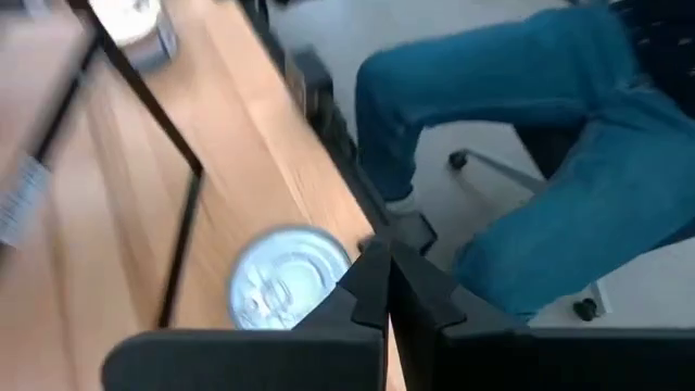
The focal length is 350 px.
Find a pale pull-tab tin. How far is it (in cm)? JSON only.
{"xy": [293, 264], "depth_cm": 27.8}
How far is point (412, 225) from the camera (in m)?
0.291
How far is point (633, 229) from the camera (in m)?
0.407
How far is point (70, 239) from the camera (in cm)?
28.2
